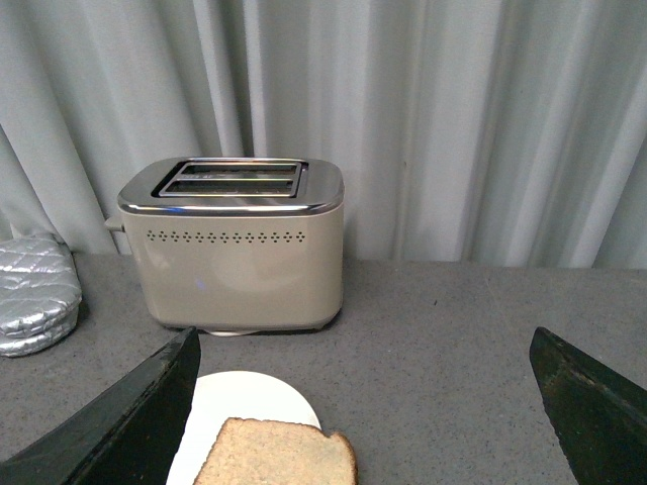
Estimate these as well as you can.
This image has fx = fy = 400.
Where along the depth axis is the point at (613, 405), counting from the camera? 7.4cm.
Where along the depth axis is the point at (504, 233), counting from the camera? 66.0cm.
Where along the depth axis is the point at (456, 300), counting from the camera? 57.0cm.
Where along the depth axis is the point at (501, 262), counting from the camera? 67.9cm.
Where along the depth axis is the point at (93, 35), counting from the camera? 51.4cm.
